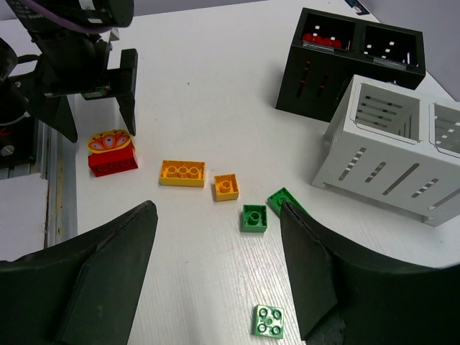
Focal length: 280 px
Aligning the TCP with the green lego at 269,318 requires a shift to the right.
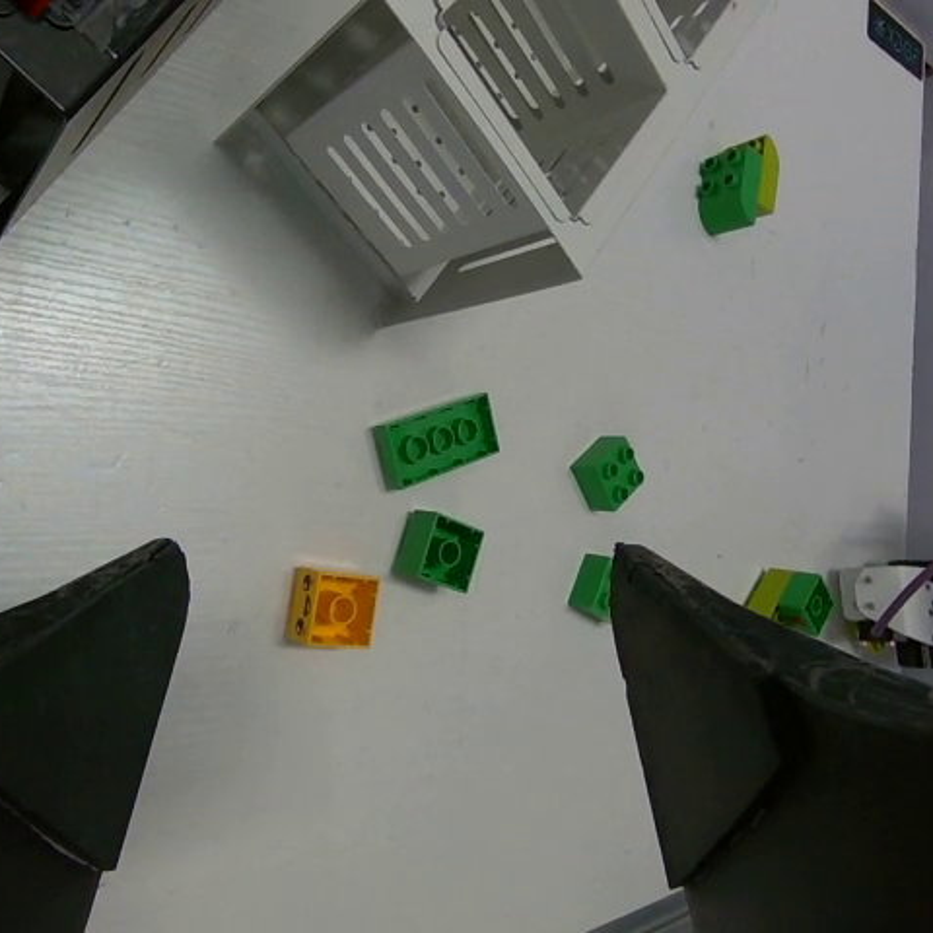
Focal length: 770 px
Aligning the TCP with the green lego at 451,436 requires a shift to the right.
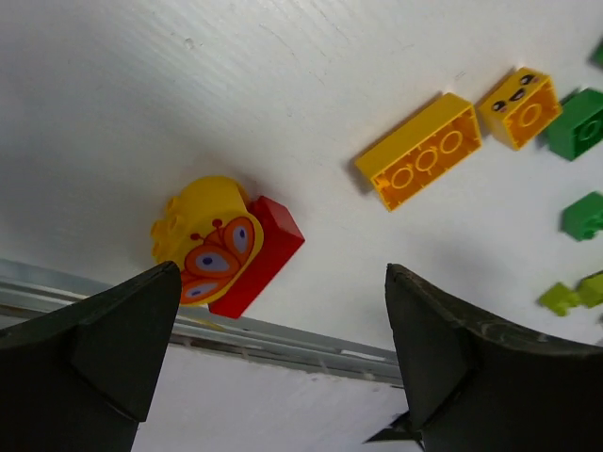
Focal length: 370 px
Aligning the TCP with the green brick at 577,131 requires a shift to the right.
